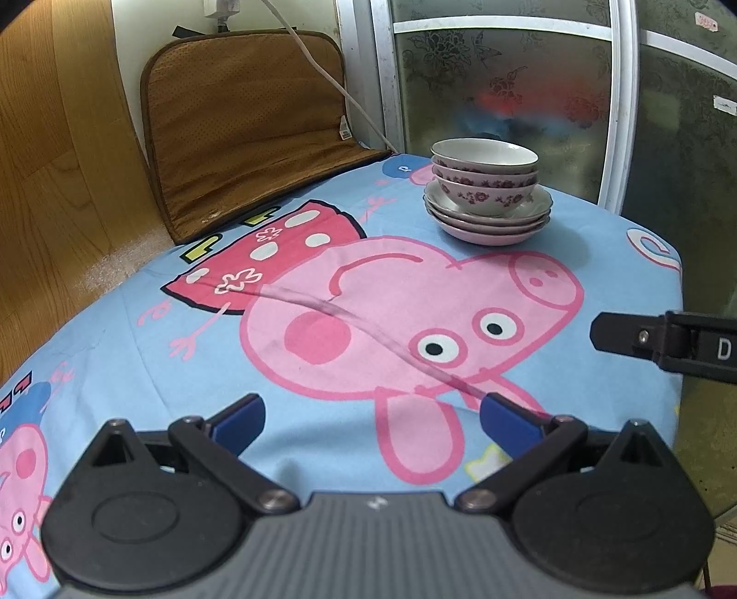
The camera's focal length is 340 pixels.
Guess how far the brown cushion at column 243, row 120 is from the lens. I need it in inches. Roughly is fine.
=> 17 inches
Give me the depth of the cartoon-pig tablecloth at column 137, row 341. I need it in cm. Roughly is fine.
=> 24 centimeters
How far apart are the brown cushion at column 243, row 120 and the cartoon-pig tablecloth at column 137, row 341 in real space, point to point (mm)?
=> 368 millimeters
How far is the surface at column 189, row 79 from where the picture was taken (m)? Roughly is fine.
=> 0.33 meters
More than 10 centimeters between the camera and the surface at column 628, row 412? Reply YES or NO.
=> YES
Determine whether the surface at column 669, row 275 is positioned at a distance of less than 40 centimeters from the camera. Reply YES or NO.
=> YES
